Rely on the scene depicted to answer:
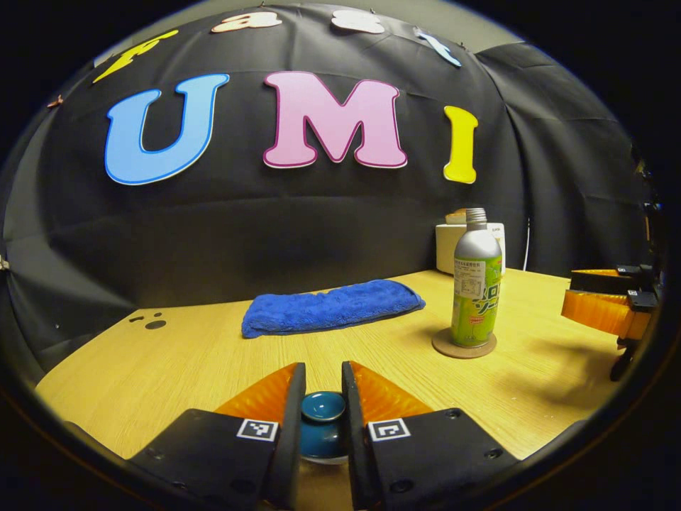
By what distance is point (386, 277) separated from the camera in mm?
655

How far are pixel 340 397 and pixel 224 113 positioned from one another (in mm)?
575

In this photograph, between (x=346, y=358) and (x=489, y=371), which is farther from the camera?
(x=346, y=358)

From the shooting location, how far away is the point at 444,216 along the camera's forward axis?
0.645 meters

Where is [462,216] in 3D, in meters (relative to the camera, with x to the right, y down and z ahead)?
(0.353, -0.127, 0.579)

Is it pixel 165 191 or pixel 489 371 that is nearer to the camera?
pixel 489 371

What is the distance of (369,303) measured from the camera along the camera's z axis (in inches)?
16.31

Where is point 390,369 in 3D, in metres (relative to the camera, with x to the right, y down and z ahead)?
(0.061, 0.150, 0.231)

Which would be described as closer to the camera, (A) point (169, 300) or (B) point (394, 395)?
(B) point (394, 395)

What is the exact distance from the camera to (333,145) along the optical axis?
472 millimetres

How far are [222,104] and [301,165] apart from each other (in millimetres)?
260

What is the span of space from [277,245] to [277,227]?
50mm

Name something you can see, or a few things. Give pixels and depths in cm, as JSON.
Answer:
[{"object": "lid knob", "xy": [323, 406], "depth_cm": 9.6}]

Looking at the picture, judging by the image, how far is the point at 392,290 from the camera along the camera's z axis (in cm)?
47.5

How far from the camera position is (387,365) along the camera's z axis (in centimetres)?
24.0

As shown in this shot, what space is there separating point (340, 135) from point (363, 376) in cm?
53.1

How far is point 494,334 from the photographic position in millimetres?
257

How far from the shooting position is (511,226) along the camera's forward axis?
0.701 meters
